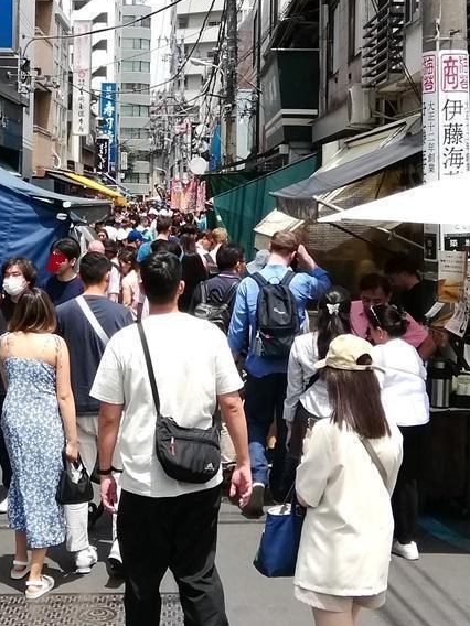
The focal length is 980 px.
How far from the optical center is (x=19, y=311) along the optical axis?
550 centimetres

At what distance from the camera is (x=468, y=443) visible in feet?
23.6

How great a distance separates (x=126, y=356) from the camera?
14.1 ft

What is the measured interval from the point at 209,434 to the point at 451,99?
14.1ft

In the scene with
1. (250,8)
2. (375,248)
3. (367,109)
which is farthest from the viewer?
(250,8)

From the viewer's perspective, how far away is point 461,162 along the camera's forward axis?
762cm

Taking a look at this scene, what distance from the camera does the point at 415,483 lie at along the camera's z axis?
6656 millimetres

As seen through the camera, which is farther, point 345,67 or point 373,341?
point 345,67

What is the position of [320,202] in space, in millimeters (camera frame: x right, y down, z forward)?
(898, -1173, 10394)

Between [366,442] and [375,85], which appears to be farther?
[375,85]

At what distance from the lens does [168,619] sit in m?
5.38

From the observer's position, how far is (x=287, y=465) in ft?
21.9

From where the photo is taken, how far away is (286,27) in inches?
961

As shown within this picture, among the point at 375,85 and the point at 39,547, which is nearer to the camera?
the point at 39,547

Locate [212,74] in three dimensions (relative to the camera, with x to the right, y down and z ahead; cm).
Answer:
(-103, -1130, 4571)

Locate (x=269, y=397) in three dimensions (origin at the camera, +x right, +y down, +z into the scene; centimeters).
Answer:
(25, 61, 747)

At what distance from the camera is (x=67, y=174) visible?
90.9 ft

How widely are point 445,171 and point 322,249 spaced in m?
6.01

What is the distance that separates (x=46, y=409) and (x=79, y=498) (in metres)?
0.51

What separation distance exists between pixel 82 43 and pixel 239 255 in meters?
41.1

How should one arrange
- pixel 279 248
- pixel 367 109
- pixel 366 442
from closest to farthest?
pixel 366 442 < pixel 279 248 < pixel 367 109

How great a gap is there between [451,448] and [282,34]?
19.5 m

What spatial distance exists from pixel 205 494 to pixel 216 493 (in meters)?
0.06
